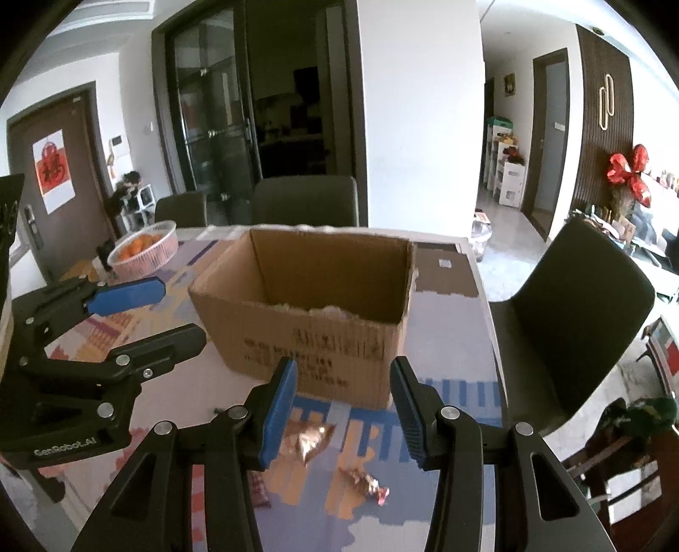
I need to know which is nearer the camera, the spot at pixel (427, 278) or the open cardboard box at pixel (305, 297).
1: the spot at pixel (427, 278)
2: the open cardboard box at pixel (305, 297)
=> 2
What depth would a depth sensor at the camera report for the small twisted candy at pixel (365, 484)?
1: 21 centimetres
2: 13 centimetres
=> 1
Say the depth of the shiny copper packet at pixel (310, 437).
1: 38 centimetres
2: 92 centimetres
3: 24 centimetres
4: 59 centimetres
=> 3
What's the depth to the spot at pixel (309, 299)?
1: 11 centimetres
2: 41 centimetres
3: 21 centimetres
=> 2
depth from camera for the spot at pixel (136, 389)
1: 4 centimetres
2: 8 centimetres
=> 2
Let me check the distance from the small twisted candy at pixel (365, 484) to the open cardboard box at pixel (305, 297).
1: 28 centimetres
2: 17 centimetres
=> 1
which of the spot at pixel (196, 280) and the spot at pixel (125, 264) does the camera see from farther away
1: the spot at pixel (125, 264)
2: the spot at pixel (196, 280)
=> 1
